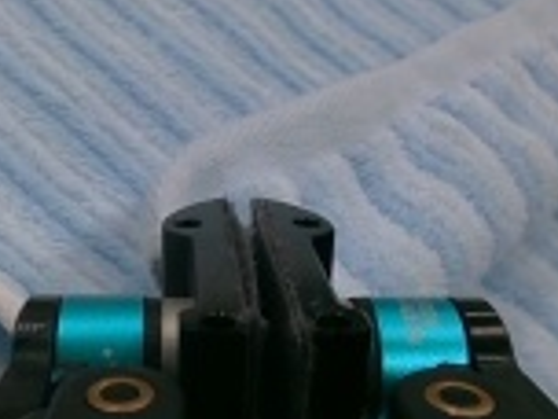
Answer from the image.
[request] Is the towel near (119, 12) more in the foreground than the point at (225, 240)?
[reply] No.
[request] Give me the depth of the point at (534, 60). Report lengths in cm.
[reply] 21.4cm.
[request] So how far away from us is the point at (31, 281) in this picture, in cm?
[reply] 12.3cm.
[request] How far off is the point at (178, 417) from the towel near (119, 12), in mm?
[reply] 144mm.
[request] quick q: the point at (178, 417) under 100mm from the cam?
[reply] Yes.
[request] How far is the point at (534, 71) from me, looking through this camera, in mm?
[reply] 212mm.
